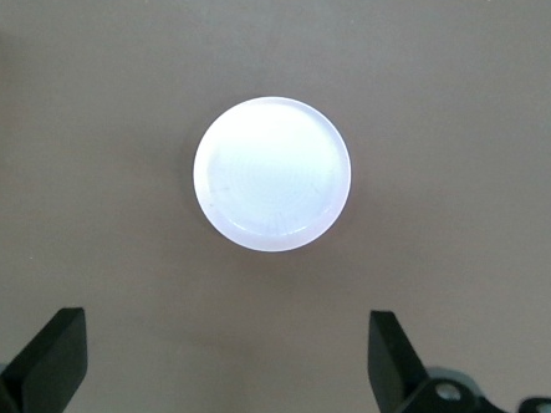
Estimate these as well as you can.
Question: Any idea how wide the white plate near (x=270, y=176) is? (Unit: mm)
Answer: I'd say 184mm.

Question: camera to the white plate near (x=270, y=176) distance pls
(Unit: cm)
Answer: 57.7cm from the camera.

